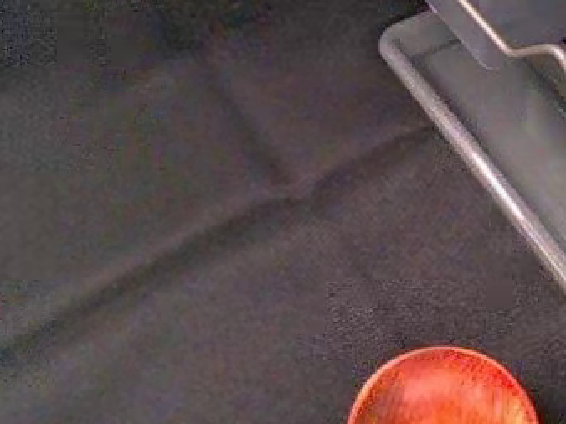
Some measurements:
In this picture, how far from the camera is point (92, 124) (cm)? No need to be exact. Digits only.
34
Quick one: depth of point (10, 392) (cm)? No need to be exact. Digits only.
27
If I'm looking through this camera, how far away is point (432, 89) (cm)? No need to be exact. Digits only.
29
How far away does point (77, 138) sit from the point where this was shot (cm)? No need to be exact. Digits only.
34
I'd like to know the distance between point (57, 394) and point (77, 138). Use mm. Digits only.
128
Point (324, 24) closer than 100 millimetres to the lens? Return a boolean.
False
